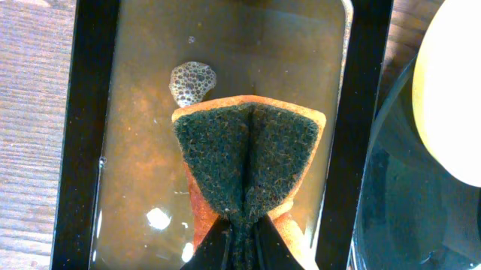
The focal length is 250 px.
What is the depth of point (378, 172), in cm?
20.7
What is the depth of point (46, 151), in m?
0.173
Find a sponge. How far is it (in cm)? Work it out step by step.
Position in the image: (248, 135)
Edges: (183, 153), (293, 196)
Span in pixels = sqrt((293 - 183)^2 + (196 - 153)^2) = 118 px
Actual span: about 4.1 cm
Distance from the camera = focal length * actual span / span in pixels = 250 * 4.1 / 118 = 8.7 cm
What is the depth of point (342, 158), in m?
0.187
